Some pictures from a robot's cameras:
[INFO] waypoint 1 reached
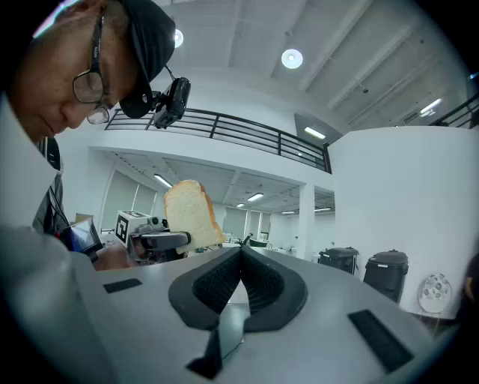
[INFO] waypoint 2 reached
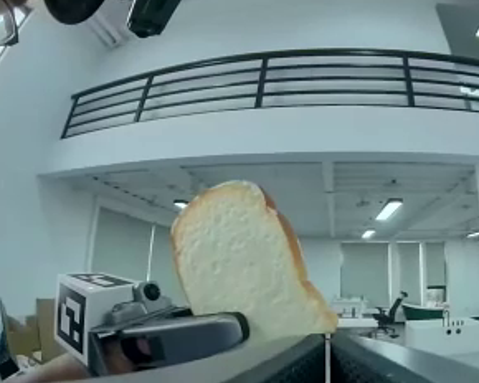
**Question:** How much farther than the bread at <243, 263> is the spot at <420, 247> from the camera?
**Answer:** about 5.64 meters

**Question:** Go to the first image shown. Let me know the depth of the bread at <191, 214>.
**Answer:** about 0.20 meters

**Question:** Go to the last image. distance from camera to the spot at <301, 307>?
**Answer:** about 0.16 meters

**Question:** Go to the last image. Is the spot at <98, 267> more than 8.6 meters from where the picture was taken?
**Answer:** no

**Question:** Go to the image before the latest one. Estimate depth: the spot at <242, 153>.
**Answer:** about 2.00 meters

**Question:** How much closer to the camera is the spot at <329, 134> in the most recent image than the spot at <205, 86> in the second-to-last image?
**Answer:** 0.57 meters

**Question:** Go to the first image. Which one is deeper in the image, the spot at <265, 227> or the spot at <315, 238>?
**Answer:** the spot at <265, 227>

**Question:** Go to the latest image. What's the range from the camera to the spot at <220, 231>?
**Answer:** about 0.20 meters

